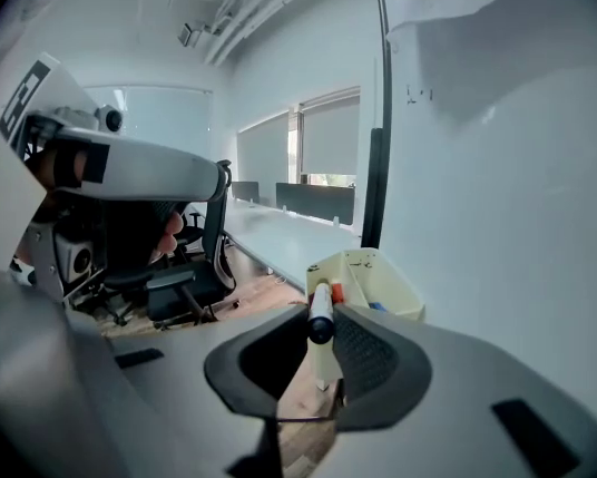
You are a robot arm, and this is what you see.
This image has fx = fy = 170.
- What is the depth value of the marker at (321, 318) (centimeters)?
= 10.2
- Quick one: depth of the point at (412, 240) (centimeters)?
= 14.4
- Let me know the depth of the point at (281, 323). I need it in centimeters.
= 8.3
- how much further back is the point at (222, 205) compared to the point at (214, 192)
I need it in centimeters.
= 72.6
